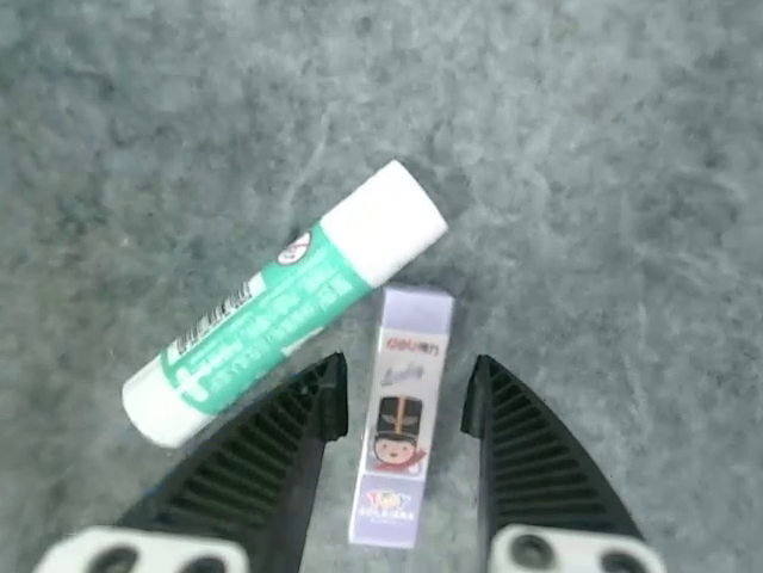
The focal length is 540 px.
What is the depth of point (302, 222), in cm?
13.3
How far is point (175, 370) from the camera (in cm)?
11.7
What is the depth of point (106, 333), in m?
0.135
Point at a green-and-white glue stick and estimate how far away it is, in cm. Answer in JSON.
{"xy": [388, 221], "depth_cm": 11.6}
